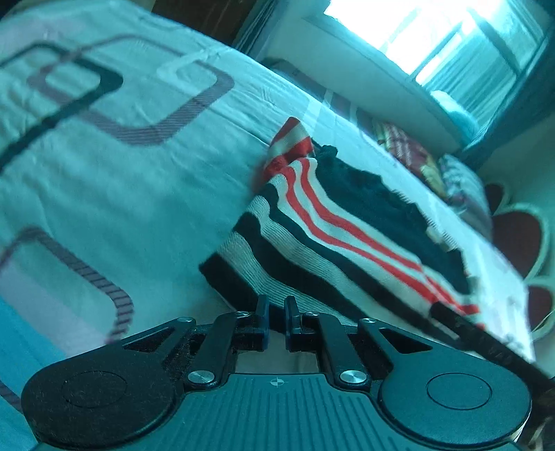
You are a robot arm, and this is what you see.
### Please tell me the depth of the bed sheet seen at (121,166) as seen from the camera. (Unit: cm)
18.5 centimeters.

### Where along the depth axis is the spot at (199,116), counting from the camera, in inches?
10.6 inches.

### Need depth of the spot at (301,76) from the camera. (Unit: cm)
143.2 centimeters.

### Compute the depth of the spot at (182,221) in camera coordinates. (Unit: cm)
19.3 centimeters.

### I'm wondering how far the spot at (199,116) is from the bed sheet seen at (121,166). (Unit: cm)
12.6 centimeters.

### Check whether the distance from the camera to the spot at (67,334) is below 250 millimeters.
Yes.

